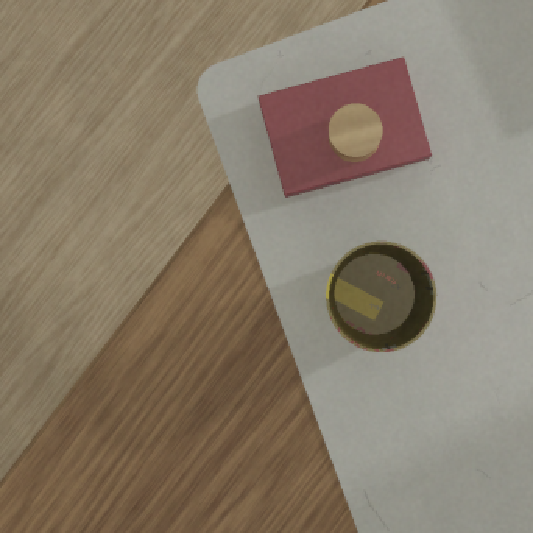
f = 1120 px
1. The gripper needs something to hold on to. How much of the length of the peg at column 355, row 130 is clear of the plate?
Around 0.7 in.
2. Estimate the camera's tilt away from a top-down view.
Around 3°.
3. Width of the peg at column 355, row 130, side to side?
Around 0.8 in.
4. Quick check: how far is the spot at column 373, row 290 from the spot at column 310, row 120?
Around 2.8 in.
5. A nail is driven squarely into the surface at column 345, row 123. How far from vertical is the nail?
Around 0°.
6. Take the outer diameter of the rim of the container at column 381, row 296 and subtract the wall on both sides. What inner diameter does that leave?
Around 1.4 in.
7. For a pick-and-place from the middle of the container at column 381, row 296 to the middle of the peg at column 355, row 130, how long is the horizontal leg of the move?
Around 2.5 in.
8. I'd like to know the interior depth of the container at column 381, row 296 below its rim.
Around 2.2 in.
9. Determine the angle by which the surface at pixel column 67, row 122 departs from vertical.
Around 90°.
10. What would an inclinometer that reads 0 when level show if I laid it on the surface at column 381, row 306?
Around 0°.
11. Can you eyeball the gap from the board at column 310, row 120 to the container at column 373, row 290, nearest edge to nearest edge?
Around 1.1 in.
